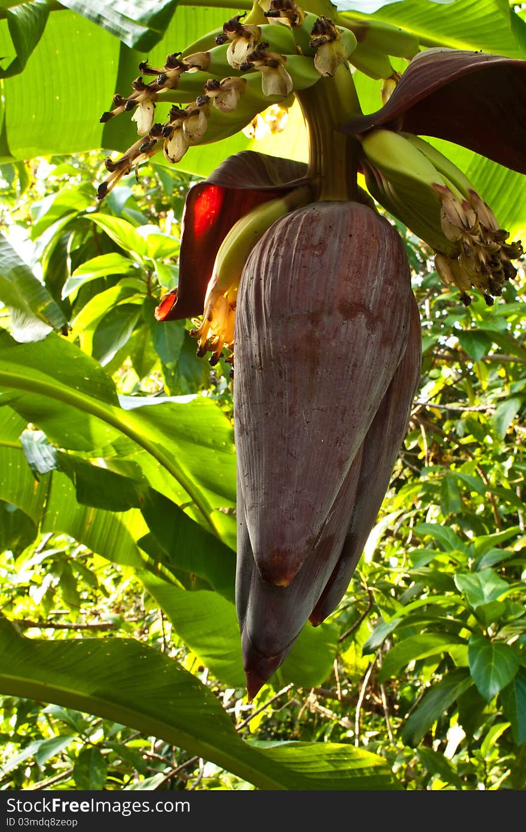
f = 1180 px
Query: I need the length of the young green banana seen at x=234, y=269. Answer in inches. Roughly is fine.
Result: 3 in or so.
